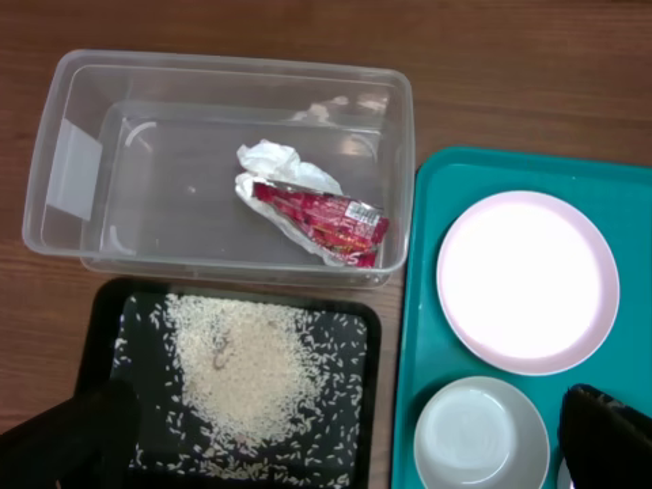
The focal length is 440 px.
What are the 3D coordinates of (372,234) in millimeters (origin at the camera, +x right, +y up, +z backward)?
(47, 10, -433)

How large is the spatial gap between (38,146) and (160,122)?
136 mm

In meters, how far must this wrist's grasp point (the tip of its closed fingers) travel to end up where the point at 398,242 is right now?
0.27

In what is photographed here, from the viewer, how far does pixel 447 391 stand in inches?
16.53

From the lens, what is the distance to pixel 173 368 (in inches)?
17.43

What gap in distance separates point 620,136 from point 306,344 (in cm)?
42.5

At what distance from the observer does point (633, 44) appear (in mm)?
508

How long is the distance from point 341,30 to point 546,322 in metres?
0.40

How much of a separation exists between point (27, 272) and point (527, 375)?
20.30 inches

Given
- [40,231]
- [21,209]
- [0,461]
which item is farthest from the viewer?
[21,209]

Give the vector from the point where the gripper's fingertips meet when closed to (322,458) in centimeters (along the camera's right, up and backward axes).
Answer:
(-0.8, -17.2, -32.9)

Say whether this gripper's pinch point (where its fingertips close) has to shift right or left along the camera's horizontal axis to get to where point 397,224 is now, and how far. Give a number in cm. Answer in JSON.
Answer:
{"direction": "right", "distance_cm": 5.6}

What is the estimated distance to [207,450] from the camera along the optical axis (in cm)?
42.8

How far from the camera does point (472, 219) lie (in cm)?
44.7

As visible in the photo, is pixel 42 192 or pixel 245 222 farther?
pixel 245 222

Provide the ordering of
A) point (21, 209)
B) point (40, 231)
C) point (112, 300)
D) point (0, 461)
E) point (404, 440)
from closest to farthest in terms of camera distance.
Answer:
1. point (0, 461)
2. point (40, 231)
3. point (404, 440)
4. point (112, 300)
5. point (21, 209)

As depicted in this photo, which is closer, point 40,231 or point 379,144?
point 40,231

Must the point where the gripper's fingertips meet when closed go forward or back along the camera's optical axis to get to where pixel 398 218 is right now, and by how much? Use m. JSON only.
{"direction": "forward", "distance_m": 0.273}

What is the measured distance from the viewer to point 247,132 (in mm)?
490

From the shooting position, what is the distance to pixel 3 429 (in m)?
0.44

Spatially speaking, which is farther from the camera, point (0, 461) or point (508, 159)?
point (508, 159)

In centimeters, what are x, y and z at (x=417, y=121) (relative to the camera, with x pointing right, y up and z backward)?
(10.4, 13.9, -49.3)

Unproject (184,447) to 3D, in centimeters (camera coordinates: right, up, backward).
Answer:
(-13.5, -19.5, -42.9)

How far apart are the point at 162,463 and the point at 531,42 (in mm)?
610

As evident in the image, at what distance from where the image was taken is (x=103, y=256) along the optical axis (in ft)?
1.21

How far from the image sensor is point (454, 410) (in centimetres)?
42.3

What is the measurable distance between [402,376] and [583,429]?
0.36 meters
